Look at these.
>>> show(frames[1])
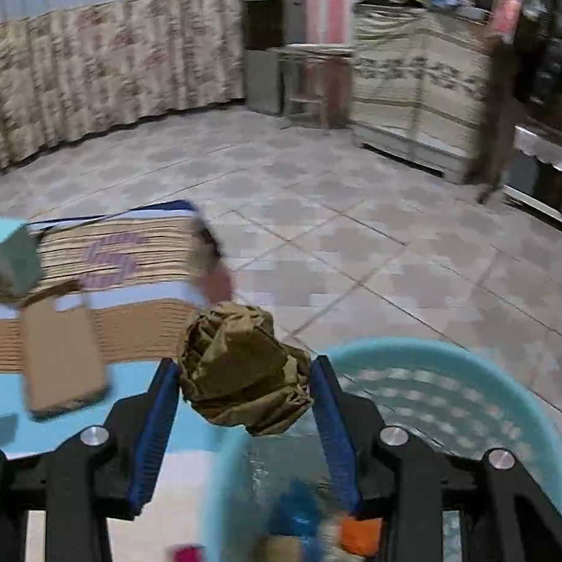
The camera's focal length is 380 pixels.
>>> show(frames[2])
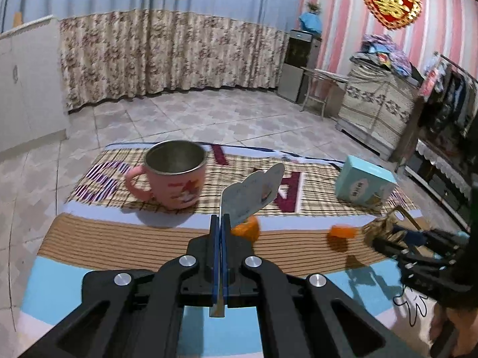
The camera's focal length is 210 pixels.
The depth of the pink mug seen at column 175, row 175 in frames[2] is 8.5 inches.
